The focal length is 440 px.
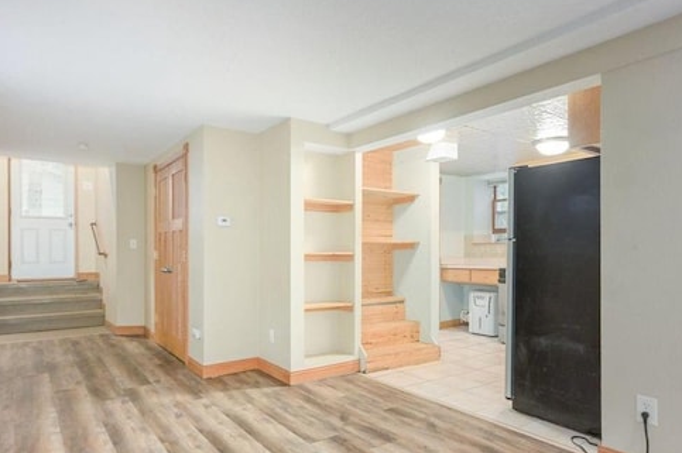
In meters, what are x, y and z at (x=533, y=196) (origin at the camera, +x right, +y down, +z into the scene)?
(1.31, -0.20, 3.03)

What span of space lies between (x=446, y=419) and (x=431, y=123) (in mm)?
2120

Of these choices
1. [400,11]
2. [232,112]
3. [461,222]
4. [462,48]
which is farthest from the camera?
[461,222]

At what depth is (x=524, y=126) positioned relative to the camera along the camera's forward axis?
4159 millimetres

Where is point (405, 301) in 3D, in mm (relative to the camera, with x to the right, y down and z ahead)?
(711, 826, 4806)

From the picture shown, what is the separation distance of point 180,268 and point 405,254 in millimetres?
2427

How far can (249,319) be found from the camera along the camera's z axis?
13.7ft

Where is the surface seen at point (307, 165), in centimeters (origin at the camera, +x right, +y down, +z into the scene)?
(-33, -59, 431)

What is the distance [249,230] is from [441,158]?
1.96 metres

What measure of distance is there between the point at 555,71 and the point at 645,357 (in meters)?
1.60

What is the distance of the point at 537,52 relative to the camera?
2440 millimetres

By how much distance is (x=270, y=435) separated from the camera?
2.69 meters

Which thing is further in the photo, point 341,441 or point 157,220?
point 157,220

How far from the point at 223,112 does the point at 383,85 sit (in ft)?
4.52

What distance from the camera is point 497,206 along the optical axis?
6859 mm

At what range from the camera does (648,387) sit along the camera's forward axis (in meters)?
2.13

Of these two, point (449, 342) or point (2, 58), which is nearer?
point (2, 58)

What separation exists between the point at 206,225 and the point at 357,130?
1631 mm

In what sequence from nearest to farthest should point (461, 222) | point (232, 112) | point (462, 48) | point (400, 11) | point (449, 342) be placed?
point (400, 11) < point (462, 48) < point (232, 112) < point (449, 342) < point (461, 222)

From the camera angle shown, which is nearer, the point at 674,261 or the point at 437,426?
the point at 674,261

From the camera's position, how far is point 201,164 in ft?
13.3

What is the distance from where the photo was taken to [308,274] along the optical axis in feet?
13.9

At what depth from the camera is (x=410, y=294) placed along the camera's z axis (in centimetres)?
478
